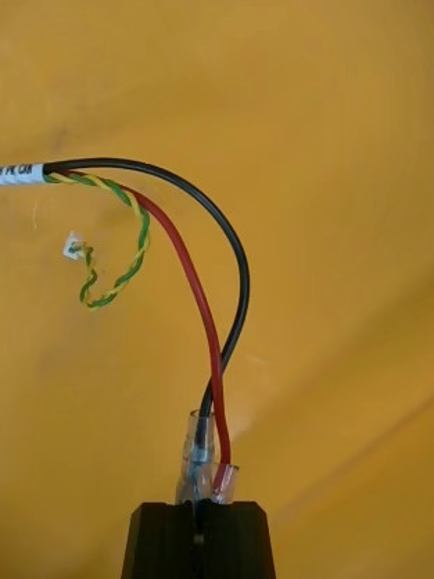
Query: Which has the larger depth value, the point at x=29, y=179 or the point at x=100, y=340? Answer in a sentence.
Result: Out of the point at x=29, y=179 and the point at x=100, y=340, the one further from the camera is the point at x=100, y=340.
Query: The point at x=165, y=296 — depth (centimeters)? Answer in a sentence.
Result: The estimated depth of the point at x=165, y=296 from the camera is 18.3 cm.
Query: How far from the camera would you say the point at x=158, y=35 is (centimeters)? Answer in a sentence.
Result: The estimated depth of the point at x=158, y=35 from the camera is 15.2 cm.
